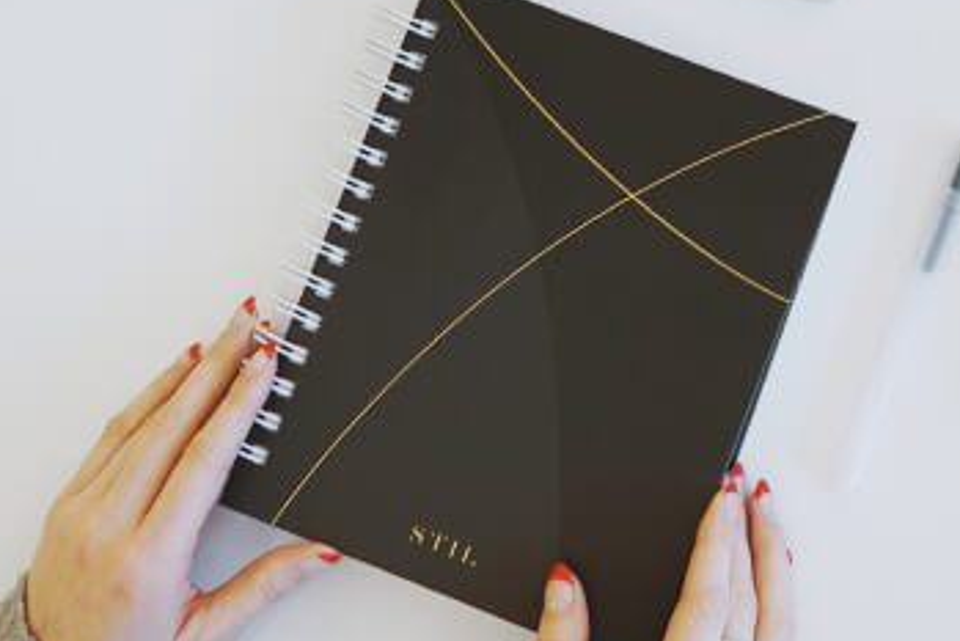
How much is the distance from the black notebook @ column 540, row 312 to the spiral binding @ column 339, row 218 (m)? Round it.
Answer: 0.08 m
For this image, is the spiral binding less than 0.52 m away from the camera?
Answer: no
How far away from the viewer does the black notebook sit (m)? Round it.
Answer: 0.87 m
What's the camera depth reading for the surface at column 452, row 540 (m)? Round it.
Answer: 0.86 m
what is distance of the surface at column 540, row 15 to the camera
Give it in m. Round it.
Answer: 0.89 m
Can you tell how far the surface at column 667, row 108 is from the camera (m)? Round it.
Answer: 0.88 m
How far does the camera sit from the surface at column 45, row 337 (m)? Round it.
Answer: 0.90 m
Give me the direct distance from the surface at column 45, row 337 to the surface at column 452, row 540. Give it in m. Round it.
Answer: 0.18 m
